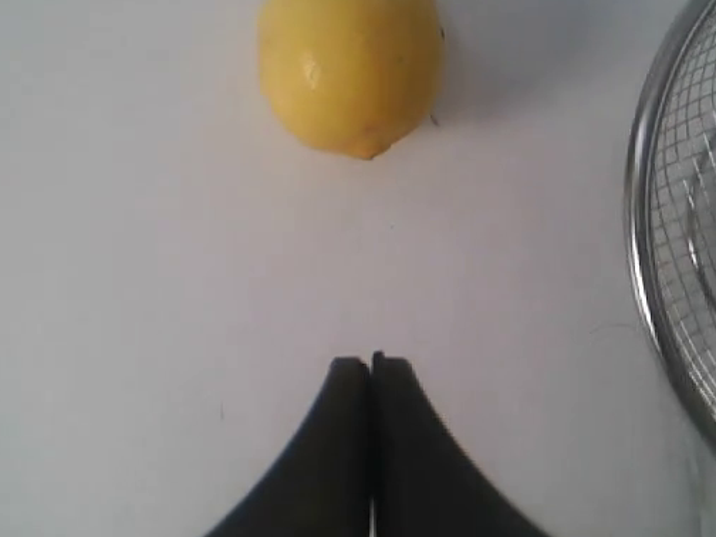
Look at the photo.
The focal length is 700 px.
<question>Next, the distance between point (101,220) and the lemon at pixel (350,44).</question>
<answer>107 mm</answer>
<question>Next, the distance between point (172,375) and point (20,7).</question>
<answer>136 mm</answer>
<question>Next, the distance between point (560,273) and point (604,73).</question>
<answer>77 mm</answer>
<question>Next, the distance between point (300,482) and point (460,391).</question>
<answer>173 mm</answer>
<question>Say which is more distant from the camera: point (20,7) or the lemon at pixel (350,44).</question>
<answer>point (20,7)</answer>
